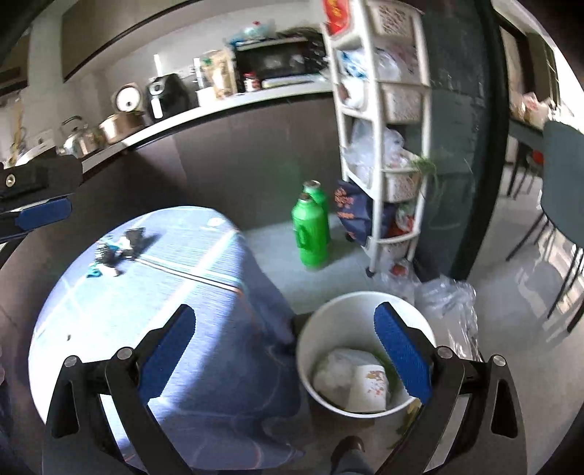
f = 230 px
In camera coordinates, pixel (273, 56) has a depth of thirty-eight inches.
Relative to the camera, pixel (373, 187) sits at a depth of twenty-eight inches.
Of the two, pixel (449, 90) and pixel (243, 216), the farther is pixel (243, 216).
Pixel (250, 437) appears at a camera distance of eleven inches.
Looking through the camera, pixel (242, 202) is about forty-eight inches away.
